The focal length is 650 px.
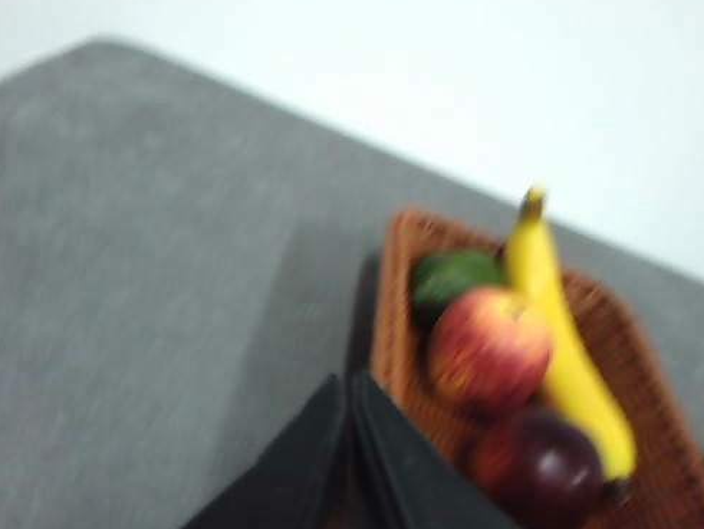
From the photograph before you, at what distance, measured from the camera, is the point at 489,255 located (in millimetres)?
485

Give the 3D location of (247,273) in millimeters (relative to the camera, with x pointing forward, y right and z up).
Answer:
(445, -71, -6)

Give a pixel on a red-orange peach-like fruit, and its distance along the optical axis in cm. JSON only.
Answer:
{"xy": [487, 350], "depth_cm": 36.4}

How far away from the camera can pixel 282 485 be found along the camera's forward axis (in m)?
0.084

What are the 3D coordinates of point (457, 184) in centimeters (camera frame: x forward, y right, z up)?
(76.1, 12.4, 9.4)

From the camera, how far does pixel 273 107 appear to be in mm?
731

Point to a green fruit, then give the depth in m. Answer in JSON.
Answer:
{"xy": [453, 282], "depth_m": 0.424}

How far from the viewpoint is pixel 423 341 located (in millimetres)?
436

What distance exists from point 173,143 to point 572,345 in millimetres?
366

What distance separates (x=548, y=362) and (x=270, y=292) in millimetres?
181

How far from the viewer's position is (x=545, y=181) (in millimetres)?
764

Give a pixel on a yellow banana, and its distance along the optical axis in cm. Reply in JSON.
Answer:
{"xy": [568, 350], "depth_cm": 41.7}

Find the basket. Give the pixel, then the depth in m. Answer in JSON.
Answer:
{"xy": [684, 509], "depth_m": 0.344}

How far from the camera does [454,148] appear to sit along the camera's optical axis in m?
0.748

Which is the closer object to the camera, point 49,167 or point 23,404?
point 23,404

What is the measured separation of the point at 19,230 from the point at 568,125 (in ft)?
1.867

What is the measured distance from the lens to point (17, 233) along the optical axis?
0.386 meters

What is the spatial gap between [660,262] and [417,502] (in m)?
0.821

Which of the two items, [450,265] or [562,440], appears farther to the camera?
[450,265]

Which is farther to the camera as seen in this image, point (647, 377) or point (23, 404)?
point (647, 377)

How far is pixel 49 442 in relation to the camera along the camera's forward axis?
28.6cm
